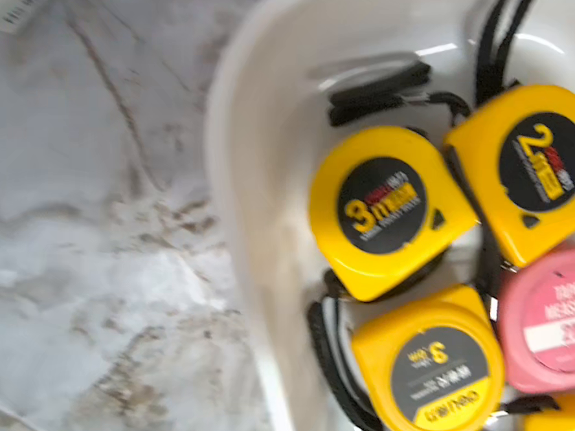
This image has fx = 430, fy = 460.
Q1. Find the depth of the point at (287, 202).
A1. 19.0 cm

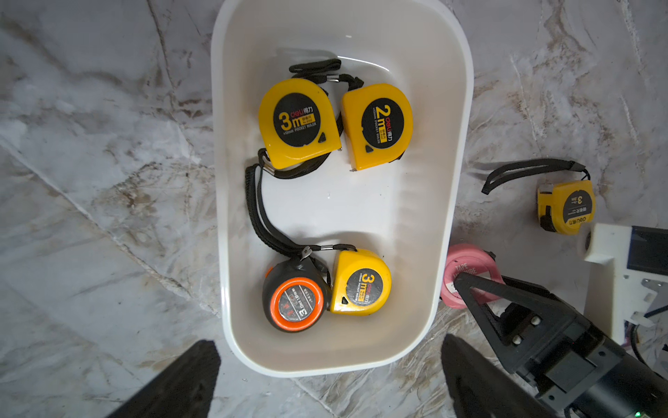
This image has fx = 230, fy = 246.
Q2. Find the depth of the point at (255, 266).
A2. 21.5 cm

